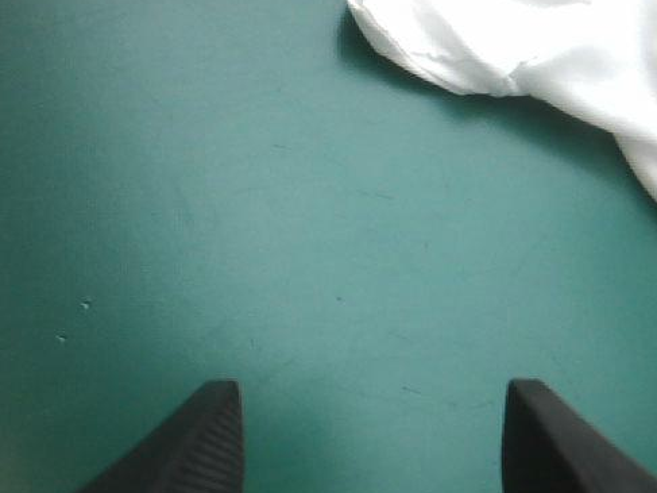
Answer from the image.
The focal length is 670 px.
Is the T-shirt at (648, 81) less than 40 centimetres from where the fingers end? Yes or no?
yes

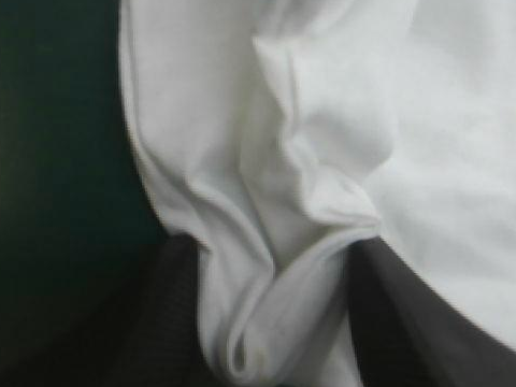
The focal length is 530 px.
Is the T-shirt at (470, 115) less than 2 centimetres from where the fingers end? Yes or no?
no

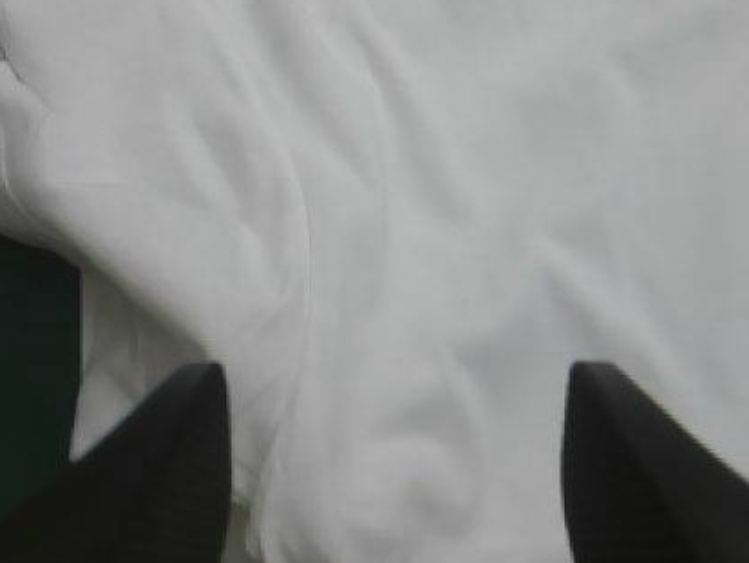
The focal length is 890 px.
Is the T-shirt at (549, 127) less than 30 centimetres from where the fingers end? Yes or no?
yes

